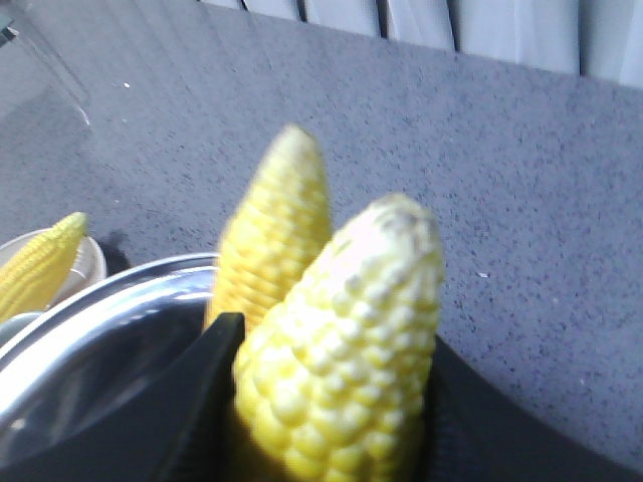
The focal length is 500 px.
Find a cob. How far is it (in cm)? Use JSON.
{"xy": [332, 372], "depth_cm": 7.9}
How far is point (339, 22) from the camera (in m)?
0.587
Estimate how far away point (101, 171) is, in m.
0.577
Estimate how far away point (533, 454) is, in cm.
6.5
